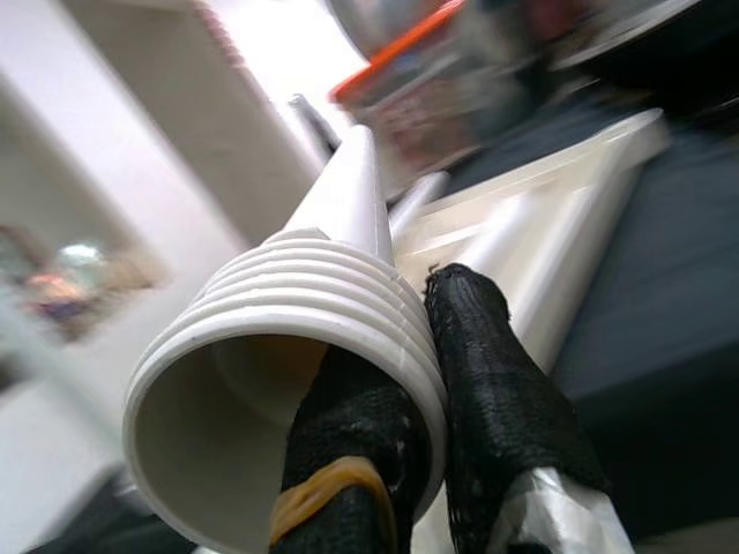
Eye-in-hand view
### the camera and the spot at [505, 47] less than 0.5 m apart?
no

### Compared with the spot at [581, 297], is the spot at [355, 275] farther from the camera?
no

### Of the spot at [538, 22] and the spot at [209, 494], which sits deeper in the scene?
the spot at [538, 22]

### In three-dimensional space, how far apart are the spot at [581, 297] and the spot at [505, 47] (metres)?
about 0.739 m

